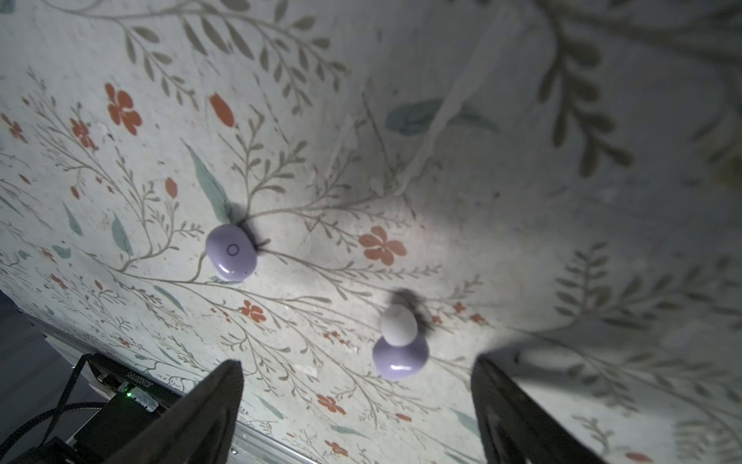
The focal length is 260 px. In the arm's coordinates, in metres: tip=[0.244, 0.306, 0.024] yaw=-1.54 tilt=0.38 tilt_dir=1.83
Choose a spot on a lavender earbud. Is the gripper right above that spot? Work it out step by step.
Lavender earbud: at (230, 250)
Spot straight below the gripper: (375, 337)
Offset right in the picture ≈ -0.053 m
Offset up in the picture ≈ 0.037 m
Picture right, in the arm's axes = (cos(yaw), sin(yaw)) = (cos(-1.54), sin(-1.54)) = (0.031, -1.000)
Picture up, in the arm's axes = (-sin(yaw), cos(yaw)) = (1.000, 0.031)
Move = offset right * picture right + offset up * picture up = -0.053 * (0.031, -1.000) + 0.037 * (1.000, 0.031) = (0.035, 0.054) m
Target = tip + move = (0.244, 0.306) + (0.035, 0.054) = (0.279, 0.360) m
Length of the move = sqrt(0.035^2 + 0.054^2) = 0.064 m
Lined up (within 0.02 m)? 0.064 >= 0.02, so no
